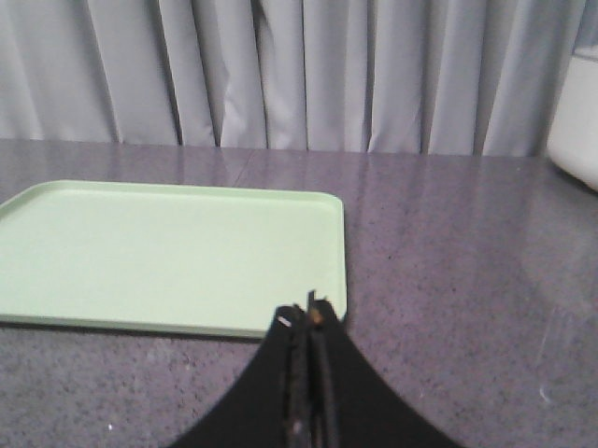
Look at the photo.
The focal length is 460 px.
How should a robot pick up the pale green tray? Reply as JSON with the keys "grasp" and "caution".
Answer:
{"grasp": "pinch the raised rim at one edge", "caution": "keep it level and lift slowly so it doesn't tip"}
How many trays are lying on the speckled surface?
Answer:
There is one tray on the surface.
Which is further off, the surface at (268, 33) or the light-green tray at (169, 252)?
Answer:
the surface at (268, 33)
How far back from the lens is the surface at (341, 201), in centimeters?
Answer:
58.0 centimeters
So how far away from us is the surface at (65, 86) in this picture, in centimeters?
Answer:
77.1 centimeters
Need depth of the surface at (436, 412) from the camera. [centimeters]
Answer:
27.6 centimeters
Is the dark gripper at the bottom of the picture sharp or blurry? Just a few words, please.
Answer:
Rather blurry and pixelated
